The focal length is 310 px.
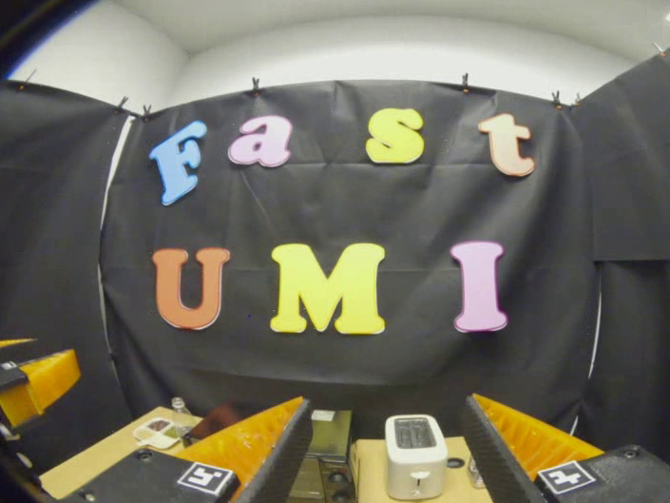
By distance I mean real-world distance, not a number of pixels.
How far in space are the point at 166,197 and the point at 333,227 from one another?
0.65 meters

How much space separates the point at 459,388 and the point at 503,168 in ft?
2.77

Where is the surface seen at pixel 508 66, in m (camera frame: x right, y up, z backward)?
(0.755, 1.038, -1.011)

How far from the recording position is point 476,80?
1.01 meters

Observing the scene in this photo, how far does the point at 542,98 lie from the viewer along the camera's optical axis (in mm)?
961

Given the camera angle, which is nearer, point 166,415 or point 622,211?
point 622,211

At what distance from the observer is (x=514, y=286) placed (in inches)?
32.40

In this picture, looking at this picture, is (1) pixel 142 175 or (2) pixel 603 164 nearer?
(2) pixel 603 164

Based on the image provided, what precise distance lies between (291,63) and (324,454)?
5.152 ft

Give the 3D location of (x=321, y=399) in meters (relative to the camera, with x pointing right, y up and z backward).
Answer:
(-0.053, -0.506, -0.830)

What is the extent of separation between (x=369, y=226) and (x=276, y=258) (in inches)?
12.42

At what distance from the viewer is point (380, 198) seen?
95.8 cm

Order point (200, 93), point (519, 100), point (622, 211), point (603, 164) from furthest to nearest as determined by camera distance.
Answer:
point (200, 93) → point (519, 100) → point (603, 164) → point (622, 211)

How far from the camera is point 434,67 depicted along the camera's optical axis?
3.427ft

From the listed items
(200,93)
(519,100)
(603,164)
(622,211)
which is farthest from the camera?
(200,93)

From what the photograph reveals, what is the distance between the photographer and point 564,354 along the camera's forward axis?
738mm

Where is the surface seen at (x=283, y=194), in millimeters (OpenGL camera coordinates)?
(-174, 217, -999)

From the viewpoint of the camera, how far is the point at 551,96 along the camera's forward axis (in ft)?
3.15

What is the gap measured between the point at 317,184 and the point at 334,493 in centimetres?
96.1

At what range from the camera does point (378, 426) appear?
0.78 meters

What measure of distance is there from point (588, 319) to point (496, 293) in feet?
1.27

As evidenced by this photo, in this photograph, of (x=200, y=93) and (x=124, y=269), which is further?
(x=200, y=93)

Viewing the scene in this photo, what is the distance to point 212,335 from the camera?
0.92m
